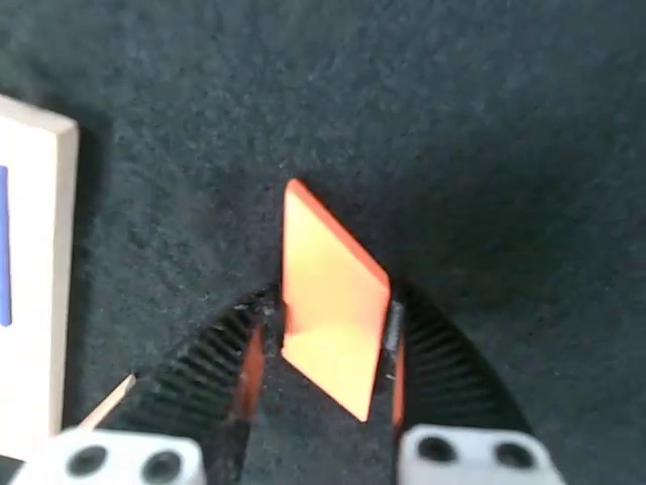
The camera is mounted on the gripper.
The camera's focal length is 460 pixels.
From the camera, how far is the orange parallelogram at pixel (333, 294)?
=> Its depth is about 11.9 centimeters.
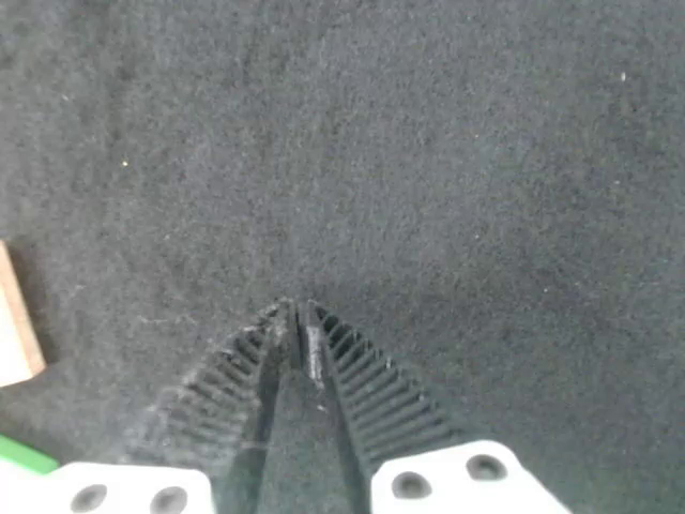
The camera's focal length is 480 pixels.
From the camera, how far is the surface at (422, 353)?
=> Its depth is about 14.4 centimeters.
